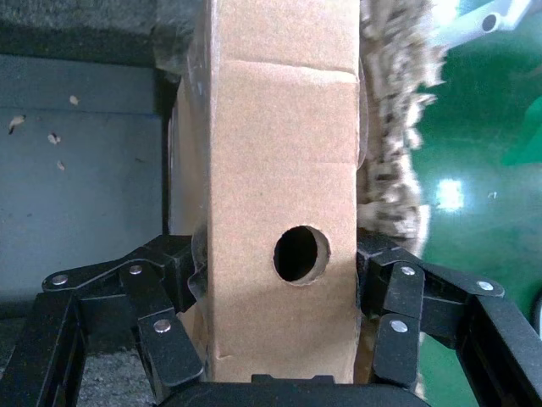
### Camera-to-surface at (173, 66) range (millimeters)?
289 mm

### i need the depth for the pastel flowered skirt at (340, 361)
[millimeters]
no pastel flowered skirt in view

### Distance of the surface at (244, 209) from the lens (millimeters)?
115 mm

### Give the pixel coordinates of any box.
(285, 170)

